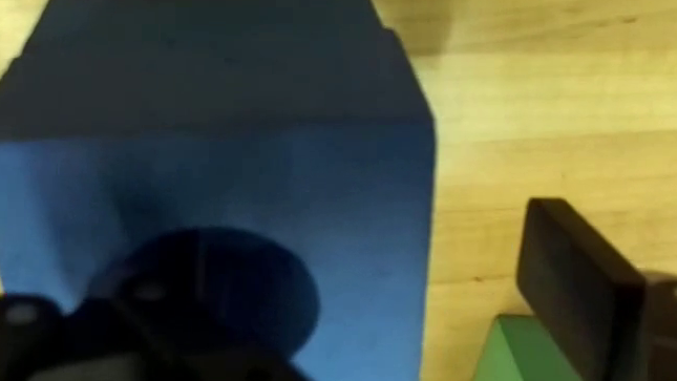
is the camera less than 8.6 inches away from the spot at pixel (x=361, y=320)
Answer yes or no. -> Yes.
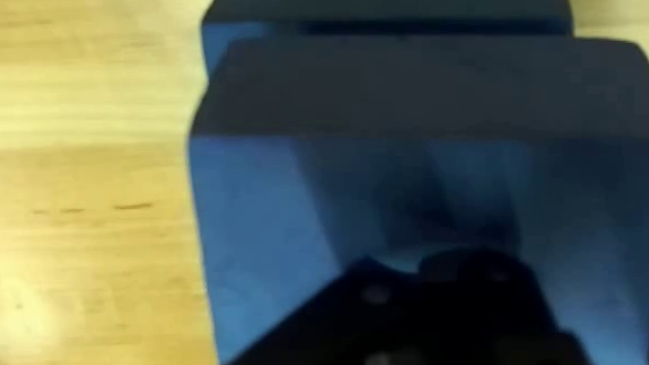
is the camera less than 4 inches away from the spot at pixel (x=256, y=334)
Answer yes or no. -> No.
